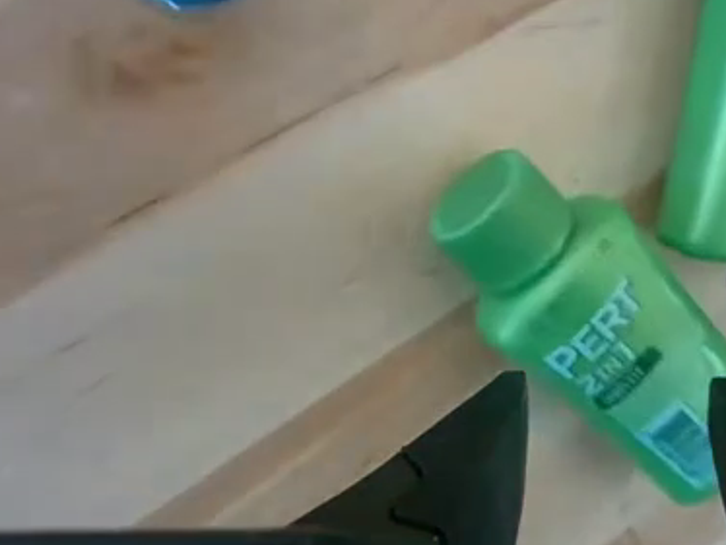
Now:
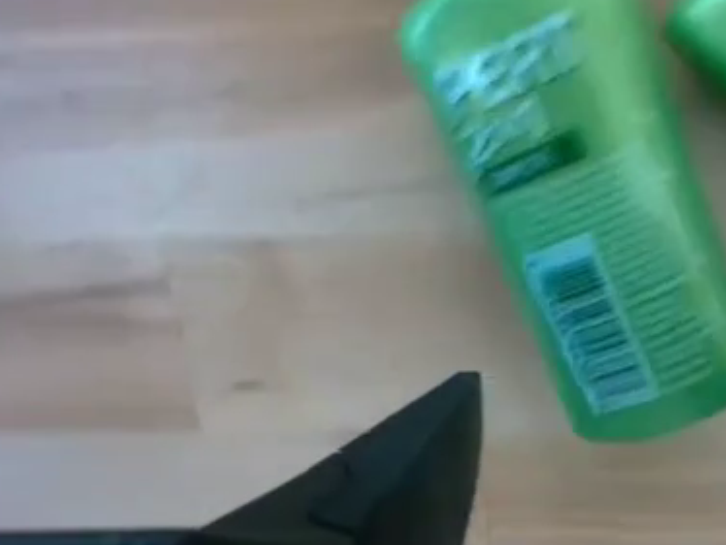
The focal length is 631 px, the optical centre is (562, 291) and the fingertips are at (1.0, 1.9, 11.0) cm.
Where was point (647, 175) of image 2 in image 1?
[696, 343]
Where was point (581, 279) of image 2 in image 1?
[678, 426]
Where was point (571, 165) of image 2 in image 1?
[654, 367]
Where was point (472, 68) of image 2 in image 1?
[574, 345]
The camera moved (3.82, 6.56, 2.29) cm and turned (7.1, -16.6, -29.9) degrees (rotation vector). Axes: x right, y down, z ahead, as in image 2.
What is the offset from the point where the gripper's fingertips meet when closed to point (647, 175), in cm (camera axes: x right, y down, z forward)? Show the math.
In image 1: (696, 343)
Lens distortion: small
With the camera's turn undone = (696, 343) rotated by (-7.1, 16.6, 29.9) degrees = (829, 549)
Disparity in y = 549 - 175 = 374 px
Pixels from centre = 549 - 291 = 258 px
Depth = (focal length × move down - pixels from centre × move ahead) / disparity = (631 × 6.56 - 258 × 2.29) / 374 = (4139.36 - 590.82) / 374 = 3548.54 / 374 = 9.5 cm
Right of the camera = (x - centre x) × depth / focal length = (647 - 562) × 9.5 / 631 = 1.3 cm
Down from the camera = (y - centre y) × depth / focal length = (175 - 291) × 9.5 / 631 = -1.7 cm
From the fingertips = (right, down, depth) - fingertips = (1.3, -1.7, 9.5) - (1.0, 1.9, 11.0) = (0.3, -3.6, -1.5) cm
If I closed now, would that point be between the fingertips? no
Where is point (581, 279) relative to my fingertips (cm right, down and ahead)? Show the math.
In image 1: (678, 426)
Lens distortion: small
With the camera's turn undone = (678, 426) rotated by (-7.1, 16.6, 29.9) degrees = (764, 619)
Disparity in y = 619 - 279 = 340 px
Pixels from centre = 619 - 291 = 328 px
Depth = (focal length × move down - pixels from centre × move ahead) / disparity = (631 × 6.56 - 328 × 2.29) / 340 = (4139.36 - 751.12) / 340 = 3388.24 / 340 = 10.0 cm
Right of the camera = (x - centre x) × depth / focal length = (581 - 562) × 10.0 / 631 = 0.3 cm
Down from the camera = (y - centre y) × depth / focal length = (279 - 291) × 10.0 / 631 = -0.2 cm
From the fingertips = (right, down, depth) - fingertips = (0.3, -0.2, 10.0) - (1.0, 1.9, 11.0) = (-0.7, -2.1, -1.0) cm
If I closed now, would that point be between the fingertips? no
